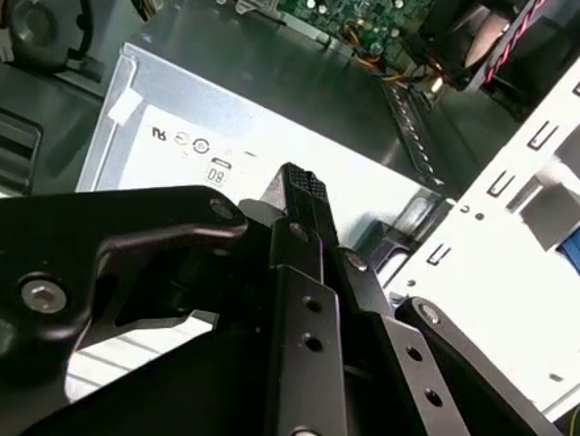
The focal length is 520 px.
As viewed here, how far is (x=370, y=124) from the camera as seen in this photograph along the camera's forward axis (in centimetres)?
24.7

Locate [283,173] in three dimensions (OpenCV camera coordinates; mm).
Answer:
(-2, -13, 156)

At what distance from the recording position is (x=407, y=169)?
222 millimetres

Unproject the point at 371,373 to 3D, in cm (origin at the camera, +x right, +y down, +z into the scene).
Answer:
(1.5, 2.8, 9.5)

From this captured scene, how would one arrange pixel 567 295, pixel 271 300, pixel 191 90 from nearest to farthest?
pixel 271 300
pixel 191 90
pixel 567 295

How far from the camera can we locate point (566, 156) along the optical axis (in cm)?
37.4

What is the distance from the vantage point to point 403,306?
0.120 m

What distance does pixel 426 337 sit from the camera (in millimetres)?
112

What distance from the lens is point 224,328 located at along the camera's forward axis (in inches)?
3.58

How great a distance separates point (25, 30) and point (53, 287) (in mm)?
315

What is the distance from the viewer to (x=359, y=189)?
0.217 m

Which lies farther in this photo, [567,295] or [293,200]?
[567,295]

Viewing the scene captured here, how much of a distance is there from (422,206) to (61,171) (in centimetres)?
18.2

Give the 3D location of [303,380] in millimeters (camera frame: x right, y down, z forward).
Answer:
(2, 23, 74)

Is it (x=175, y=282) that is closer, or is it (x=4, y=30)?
(x=175, y=282)

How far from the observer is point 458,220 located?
0.680 feet

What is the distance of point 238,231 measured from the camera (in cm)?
11.1

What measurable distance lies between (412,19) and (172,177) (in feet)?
0.607

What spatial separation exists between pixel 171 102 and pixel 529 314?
0.392 meters

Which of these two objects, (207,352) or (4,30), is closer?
(207,352)

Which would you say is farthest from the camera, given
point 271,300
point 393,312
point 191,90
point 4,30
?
point 4,30

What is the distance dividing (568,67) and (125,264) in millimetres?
157

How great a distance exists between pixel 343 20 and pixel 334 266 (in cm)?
23.1
